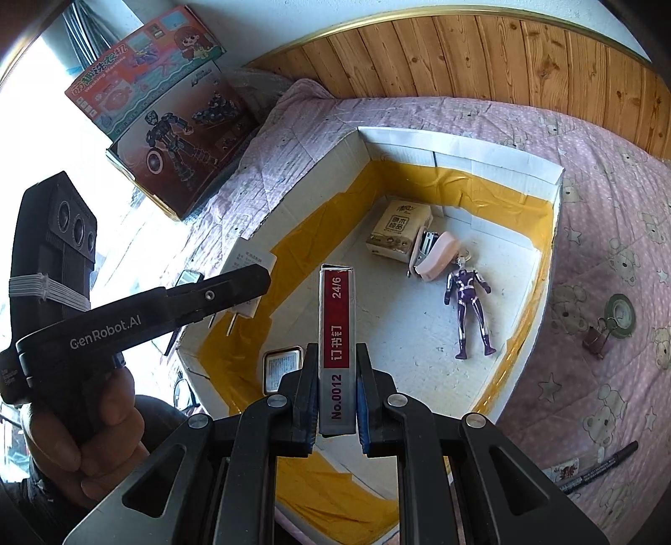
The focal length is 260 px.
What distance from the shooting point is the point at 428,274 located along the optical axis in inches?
9.86

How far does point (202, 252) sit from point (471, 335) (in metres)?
0.504

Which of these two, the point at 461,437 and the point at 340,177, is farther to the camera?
the point at 340,177

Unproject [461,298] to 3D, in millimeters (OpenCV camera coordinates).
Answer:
(122, 14, 230)

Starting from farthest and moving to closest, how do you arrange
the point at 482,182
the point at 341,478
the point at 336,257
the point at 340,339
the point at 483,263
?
1. the point at 336,257
2. the point at 483,263
3. the point at 482,182
4. the point at 341,478
5. the point at 340,339

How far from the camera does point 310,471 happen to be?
0.159 m

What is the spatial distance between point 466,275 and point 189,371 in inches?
10.72

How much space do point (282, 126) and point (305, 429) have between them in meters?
0.724

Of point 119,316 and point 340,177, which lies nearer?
point 119,316

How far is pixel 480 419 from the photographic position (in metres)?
0.064

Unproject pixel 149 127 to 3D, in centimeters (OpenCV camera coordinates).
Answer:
(-50.1, -42.4, 46.0)

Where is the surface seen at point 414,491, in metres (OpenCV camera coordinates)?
(0.018, 0.047, 0.043)

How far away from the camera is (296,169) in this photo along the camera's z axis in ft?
1.593

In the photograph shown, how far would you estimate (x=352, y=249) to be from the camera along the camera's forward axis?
12.85 inches

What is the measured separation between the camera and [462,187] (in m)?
0.233

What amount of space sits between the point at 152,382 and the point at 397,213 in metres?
0.516

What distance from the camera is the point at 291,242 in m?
0.259

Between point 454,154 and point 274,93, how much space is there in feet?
2.270

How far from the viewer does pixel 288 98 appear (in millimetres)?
588

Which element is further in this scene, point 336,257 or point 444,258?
point 336,257

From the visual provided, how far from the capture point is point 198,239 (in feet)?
1.718

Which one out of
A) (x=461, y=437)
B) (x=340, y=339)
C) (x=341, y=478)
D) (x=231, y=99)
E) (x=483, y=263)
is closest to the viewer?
(x=461, y=437)

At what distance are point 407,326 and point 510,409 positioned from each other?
13.4 cm
